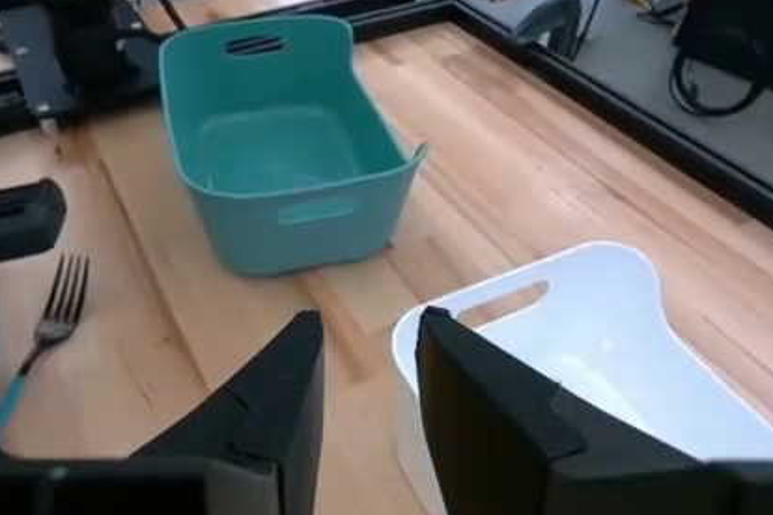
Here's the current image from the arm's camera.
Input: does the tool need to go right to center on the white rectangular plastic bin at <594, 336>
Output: yes
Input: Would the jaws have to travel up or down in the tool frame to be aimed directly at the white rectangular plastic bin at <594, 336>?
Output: down
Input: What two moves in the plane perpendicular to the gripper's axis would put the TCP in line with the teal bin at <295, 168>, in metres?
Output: left: 0.028 meters, down: 0.064 meters
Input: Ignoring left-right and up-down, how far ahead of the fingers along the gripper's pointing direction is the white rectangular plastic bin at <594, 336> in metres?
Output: 0.185 meters
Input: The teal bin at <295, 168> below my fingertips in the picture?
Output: no
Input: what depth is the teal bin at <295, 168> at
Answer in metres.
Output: 0.460 meters
